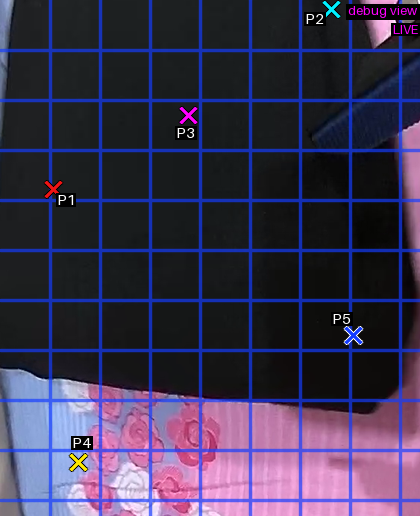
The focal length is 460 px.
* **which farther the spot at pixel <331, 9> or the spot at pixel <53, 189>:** spot at pixel <53, 189>
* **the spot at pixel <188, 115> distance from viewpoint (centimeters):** 16.7
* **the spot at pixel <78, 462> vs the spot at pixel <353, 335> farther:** spot at pixel <78, 462>
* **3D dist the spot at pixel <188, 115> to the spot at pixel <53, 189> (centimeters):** 8.4
